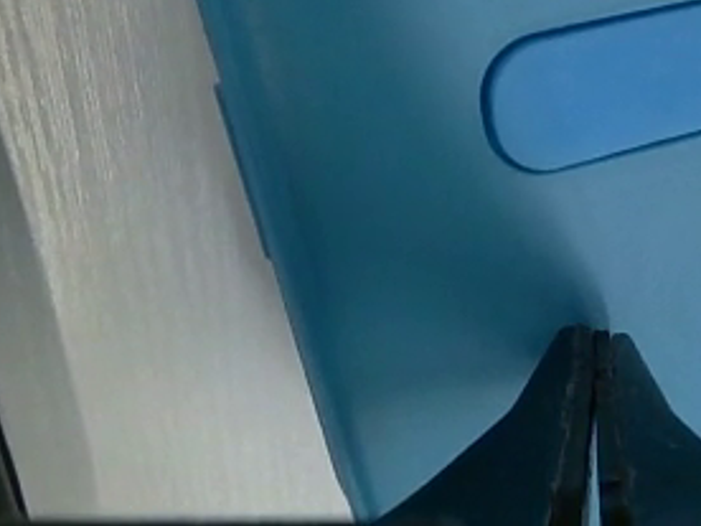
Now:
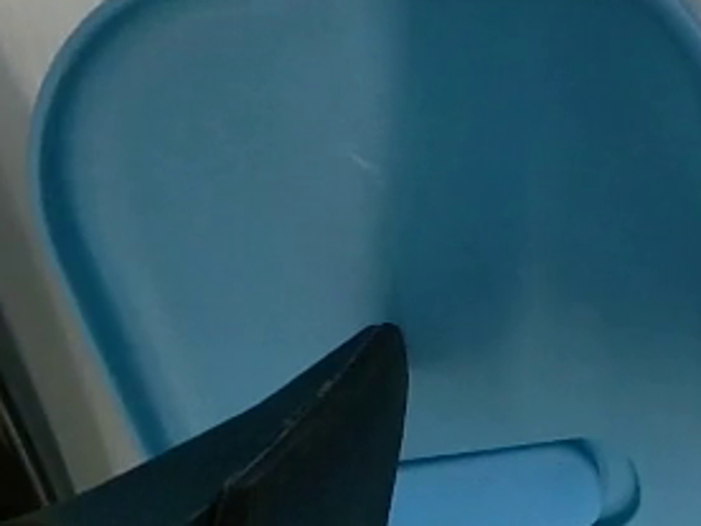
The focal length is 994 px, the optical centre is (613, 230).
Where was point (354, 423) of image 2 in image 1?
on the gripper
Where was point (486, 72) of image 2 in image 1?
out of view
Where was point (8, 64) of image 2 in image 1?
out of view
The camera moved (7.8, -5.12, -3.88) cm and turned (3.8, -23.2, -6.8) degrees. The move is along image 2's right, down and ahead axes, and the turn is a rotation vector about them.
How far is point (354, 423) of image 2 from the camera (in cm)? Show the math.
In image 1: it moves with the camera, so can't triangulate
Depth ≈ 11.7 cm
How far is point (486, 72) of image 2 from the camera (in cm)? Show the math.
In image 1: out of view, so can't triangulate
Depth ≈ 13.1 cm
